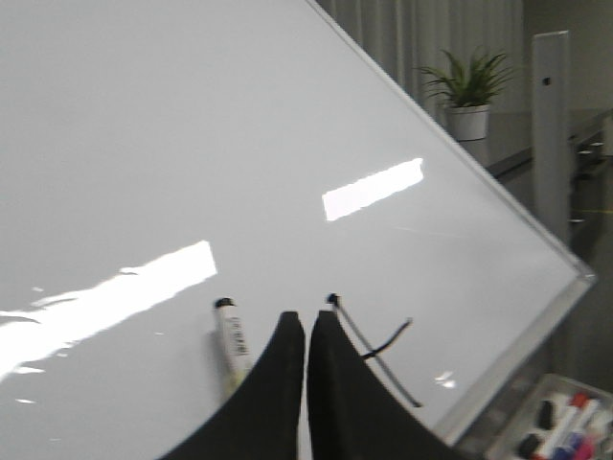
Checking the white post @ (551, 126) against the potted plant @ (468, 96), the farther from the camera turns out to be the potted plant.
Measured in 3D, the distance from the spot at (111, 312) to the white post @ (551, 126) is 0.525 m.
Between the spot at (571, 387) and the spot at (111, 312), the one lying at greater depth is the spot at (571, 387).
